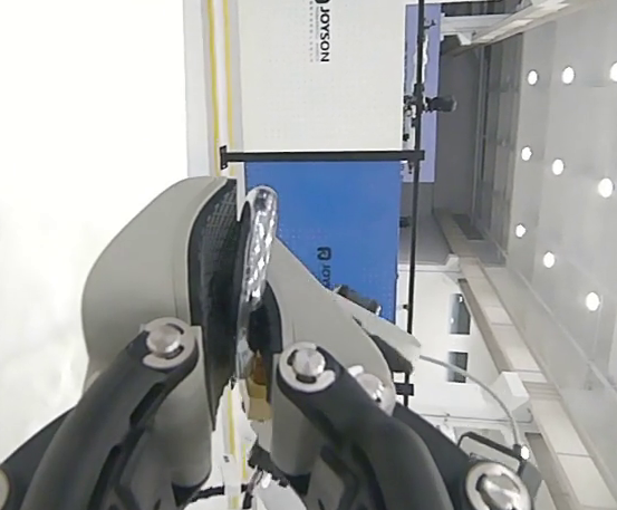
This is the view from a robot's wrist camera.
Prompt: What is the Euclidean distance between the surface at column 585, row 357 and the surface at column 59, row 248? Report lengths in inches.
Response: Just about 415.9 in.

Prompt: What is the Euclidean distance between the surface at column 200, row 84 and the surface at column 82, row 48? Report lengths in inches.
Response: Just about 99.1 in.

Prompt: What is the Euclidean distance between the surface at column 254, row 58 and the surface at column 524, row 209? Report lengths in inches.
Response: Just about 358.5 in.

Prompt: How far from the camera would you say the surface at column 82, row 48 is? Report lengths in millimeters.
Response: Maybe 409 mm.

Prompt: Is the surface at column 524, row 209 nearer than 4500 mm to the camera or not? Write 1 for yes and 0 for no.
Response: 0

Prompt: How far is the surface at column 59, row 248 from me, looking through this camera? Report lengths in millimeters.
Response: The depth is 405 mm.

